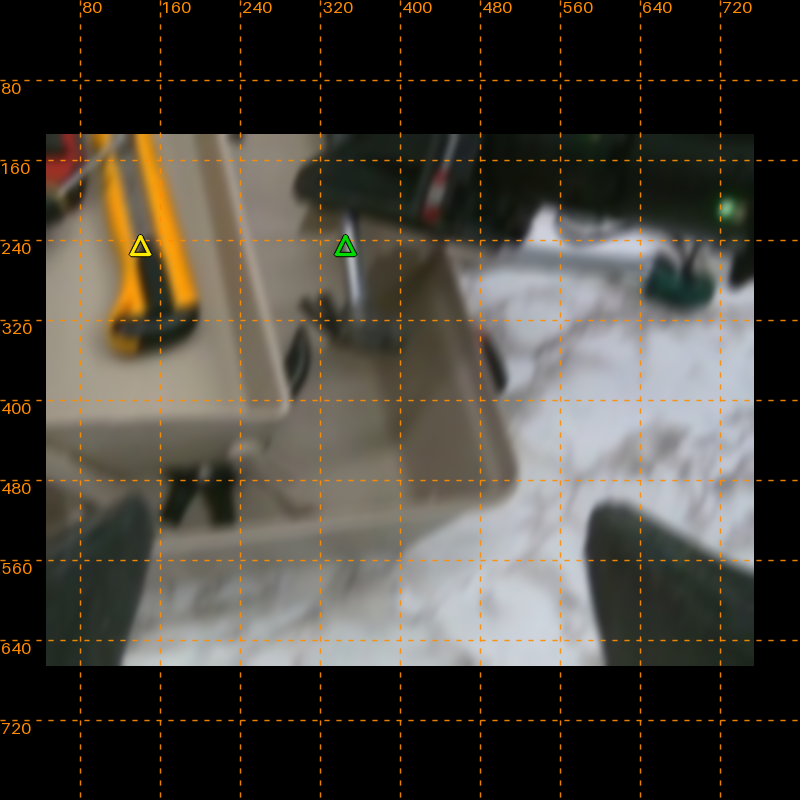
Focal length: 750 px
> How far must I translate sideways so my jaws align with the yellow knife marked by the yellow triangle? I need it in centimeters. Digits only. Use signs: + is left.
10.9
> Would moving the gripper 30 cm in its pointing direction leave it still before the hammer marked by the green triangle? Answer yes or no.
no
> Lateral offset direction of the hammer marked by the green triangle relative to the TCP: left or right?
left
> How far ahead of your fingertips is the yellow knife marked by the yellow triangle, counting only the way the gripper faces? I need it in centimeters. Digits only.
19.2
